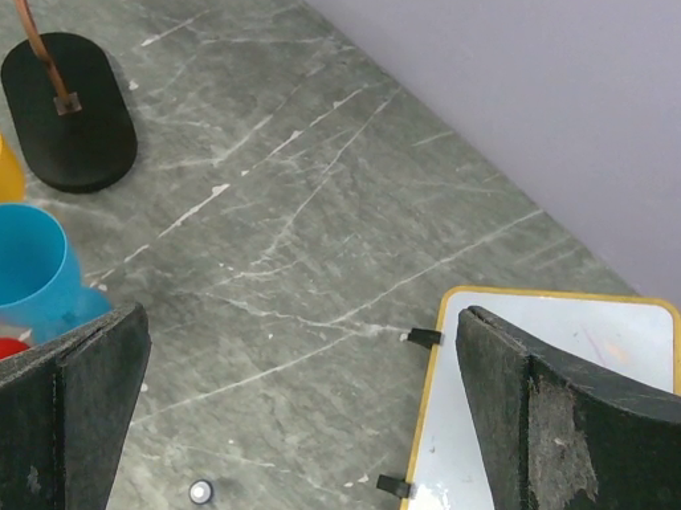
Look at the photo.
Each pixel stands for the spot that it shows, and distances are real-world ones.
Between the spot at (251,58) and the spot at (111,260), the distance is 0.316 m.
The nearer to the camera, of the spot at (251,58) and the spot at (333,280), is the spot at (333,280).
Judging by eye, the spot at (247,107) is 0.637 m from the camera.
The depth of the spot at (643,200) is 0.549 m.
The spot at (111,260) is at a depth of 0.534 m.
